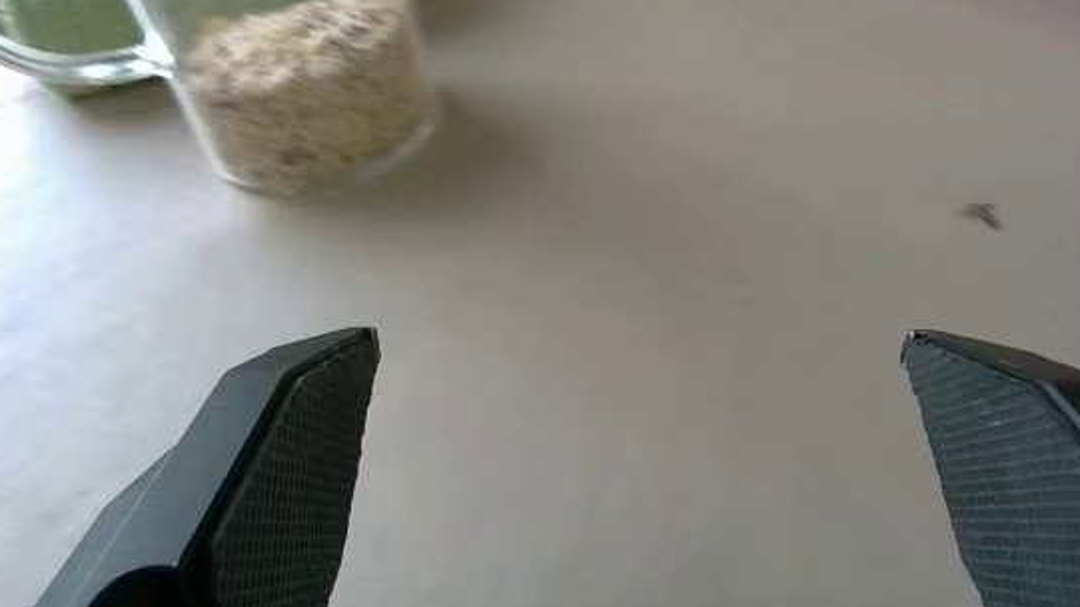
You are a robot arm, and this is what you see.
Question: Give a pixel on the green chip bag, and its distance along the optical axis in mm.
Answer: I can't spot any green chip bag.

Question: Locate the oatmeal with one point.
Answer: x=306, y=82

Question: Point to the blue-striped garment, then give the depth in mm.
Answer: No blue-striped garment in view, so I can't say.

